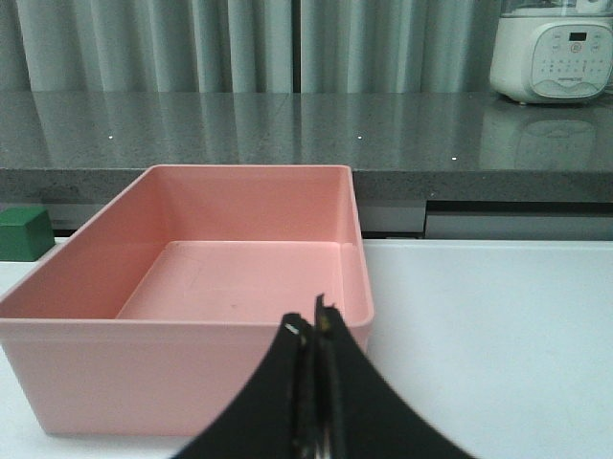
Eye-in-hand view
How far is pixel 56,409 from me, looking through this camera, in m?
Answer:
0.316 m
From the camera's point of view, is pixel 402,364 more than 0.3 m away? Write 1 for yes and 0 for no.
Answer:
1
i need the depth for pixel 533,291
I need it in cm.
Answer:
49.7 cm
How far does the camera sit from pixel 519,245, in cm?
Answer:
59.2 cm
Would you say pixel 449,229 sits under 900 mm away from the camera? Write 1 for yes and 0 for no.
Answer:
1
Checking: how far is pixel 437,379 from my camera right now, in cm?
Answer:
37.8 cm
